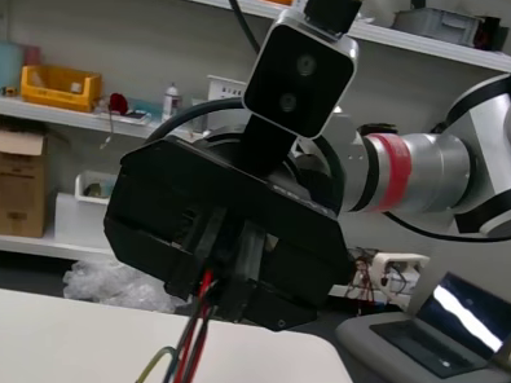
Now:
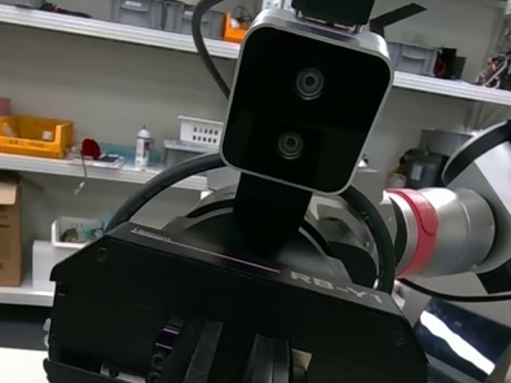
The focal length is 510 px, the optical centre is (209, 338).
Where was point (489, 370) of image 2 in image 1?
[496, 348]
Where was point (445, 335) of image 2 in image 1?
[457, 311]
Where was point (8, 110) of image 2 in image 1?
[38, 59]
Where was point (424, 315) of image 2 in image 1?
[438, 289]
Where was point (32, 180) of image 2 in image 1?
[59, 133]
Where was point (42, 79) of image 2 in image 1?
[73, 29]
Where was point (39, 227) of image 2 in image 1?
[63, 180]
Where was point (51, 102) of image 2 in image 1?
[81, 54]
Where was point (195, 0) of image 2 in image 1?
out of view
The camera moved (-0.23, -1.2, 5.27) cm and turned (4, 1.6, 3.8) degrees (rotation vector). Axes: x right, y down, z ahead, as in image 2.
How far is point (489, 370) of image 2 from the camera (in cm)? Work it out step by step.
Match in image 1: (496, 348)
Lens distortion: small
With the camera's turn undone = (496, 348) rotated by (-4, -1.6, -3.8) degrees = (479, 365)
Disparity in x = 479 − 489 = -10 px
Pixels from centre = 479 − 209 = 270 px
Depth = (focal length × move right − pixels from centre × move ahead) ÷ disparity = (510 × (-0.23) − 270 × 5.27) ÷ (-10) = (-117.3 − 1422.9) ÷ (-10) = -1540.2 ÷ (-10) = 154.0 cm
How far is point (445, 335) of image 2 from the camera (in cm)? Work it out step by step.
Match in image 1: (457, 311)
Lens distortion: small
With the camera's turn undone = (457, 311) rotated by (-4, -1.6, -3.8) degrees = (438, 331)
Disparity in x = 438 − 445 = -7 px, too small to triangulate
Depth by eye ≈ 167.3 cm
